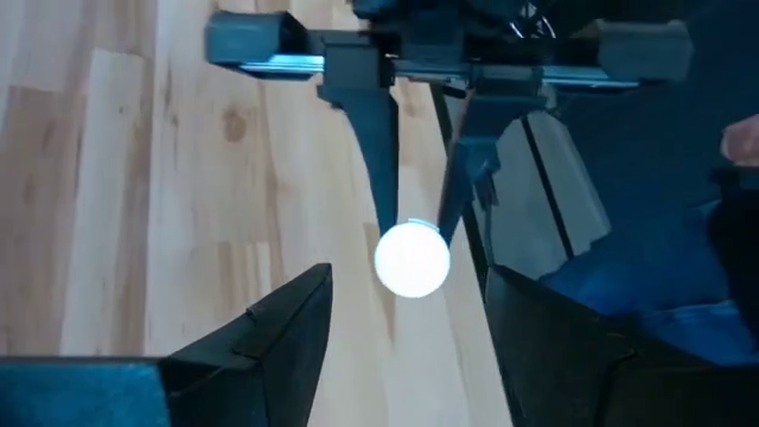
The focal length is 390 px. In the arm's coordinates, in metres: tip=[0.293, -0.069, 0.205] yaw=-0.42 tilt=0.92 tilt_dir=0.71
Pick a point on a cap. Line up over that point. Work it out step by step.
Cap: at (412, 257)
Going straight down, the gripper lands at: (251, 359)
Gap right in the picture ~ 0.009 m
Gap up in the picture ~ 0.015 m
Picture right, in the arm's axes = (cos(yaw), sin(yaw)) = (cos(-0.42), sin(-0.42)) = (0.913, -0.408)
Picture up, in the arm's axes = (-sin(yaw), cos(yaw)) = (0.408, 0.913)
Move = gap right * picture right + gap up * picture up = 0.009 * (0.913, -0.408) + 0.015 * (0.408, 0.913) = (0.014, 0.010) m
New position = tip + move = (0.293, -0.069) + (0.014, 0.010) = (0.307, -0.059) m
Distance to move = sqrt(0.014**2 + 0.010**2) = 0.017 m
Lined up before the move (within 0.02 m)? 0.017 < 0.02, so yes
